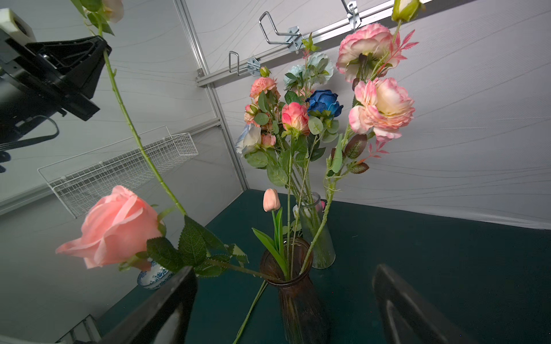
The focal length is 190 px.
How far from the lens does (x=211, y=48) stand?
35.67 inches

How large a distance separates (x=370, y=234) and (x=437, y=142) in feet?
1.06

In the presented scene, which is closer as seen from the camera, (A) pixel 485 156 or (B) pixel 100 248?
(B) pixel 100 248

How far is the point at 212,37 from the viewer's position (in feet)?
2.87

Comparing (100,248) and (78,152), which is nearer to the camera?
(100,248)

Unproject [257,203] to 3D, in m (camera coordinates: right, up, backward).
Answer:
(-0.117, -0.161, -0.960)

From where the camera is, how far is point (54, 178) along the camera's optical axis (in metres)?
0.59

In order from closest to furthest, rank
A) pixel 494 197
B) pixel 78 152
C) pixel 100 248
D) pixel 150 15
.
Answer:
1. pixel 100 248
2. pixel 494 197
3. pixel 78 152
4. pixel 150 15

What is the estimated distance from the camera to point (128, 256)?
0.481 feet

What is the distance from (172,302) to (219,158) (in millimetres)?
999

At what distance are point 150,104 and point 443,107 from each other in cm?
102.1

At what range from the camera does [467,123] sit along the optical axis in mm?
500

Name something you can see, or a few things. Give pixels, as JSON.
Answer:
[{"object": "clear vase", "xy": [325, 253]}]

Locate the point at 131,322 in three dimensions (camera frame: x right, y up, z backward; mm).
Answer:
(-48, -46, -62)

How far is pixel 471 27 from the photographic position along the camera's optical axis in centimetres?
43.2

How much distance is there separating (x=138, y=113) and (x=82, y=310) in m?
0.65

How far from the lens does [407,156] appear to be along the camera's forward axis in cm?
61.6

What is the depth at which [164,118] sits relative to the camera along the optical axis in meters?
0.84
